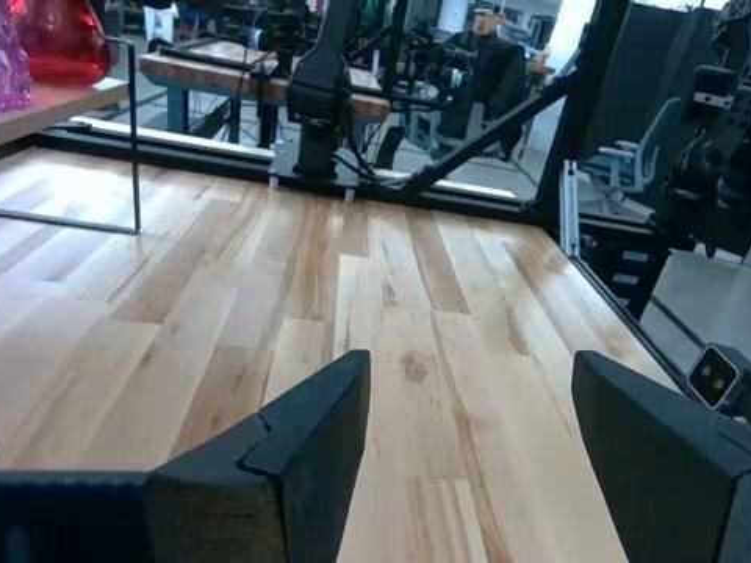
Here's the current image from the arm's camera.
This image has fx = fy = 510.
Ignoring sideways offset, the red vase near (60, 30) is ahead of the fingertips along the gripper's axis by 31.6 centimetres.
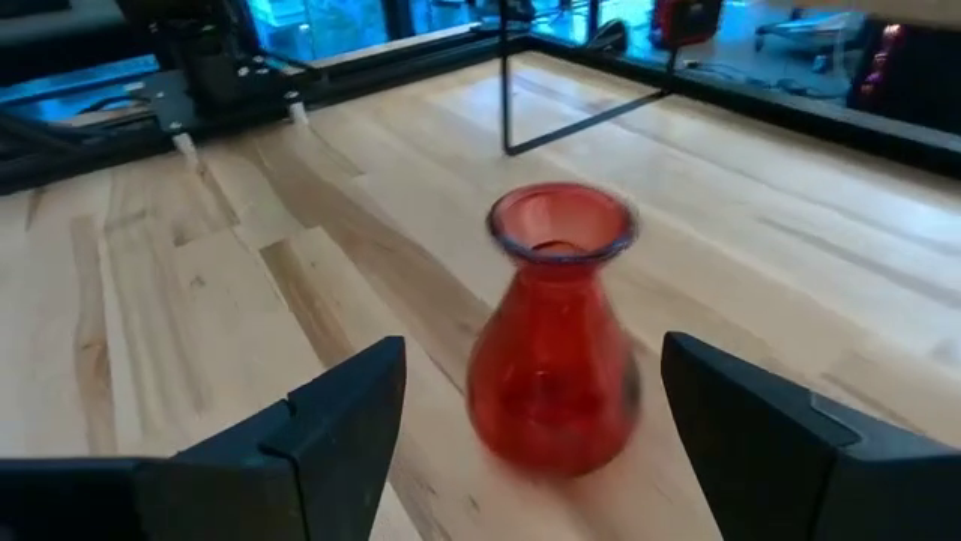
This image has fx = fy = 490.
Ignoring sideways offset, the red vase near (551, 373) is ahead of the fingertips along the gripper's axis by 3.7 centimetres.
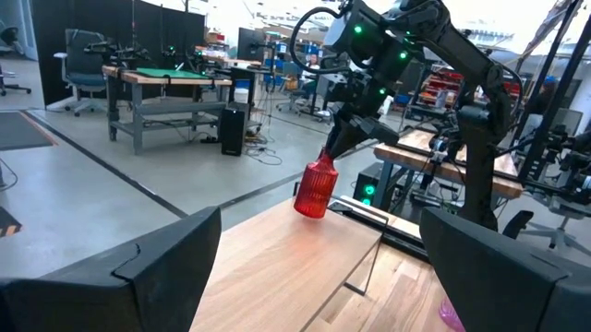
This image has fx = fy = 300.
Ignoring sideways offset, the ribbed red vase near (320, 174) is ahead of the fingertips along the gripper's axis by 39.1 centimetres.
